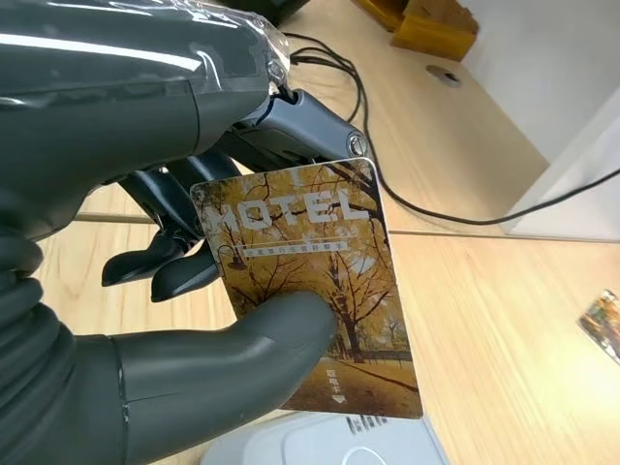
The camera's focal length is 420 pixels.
Depth-wise, of pixel (65, 285) and pixel (595, 402), the nearer is pixel (65, 285).
Measured from the camera, pixel (414, 30) is seven hundred fifteen millimetres away.
Between pixel (596, 387) and pixel (89, 222), the lens is nearest to pixel (89, 222).
The camera depth at pixel (400, 204) is four hundred two millimetres.
The estimated distance from pixel (89, 222) to pixel (306, 441) is one hundred ninety-four millimetres.
The image puts pixel (306, 441) at a depth of one hundred ninety-eight millimetres.
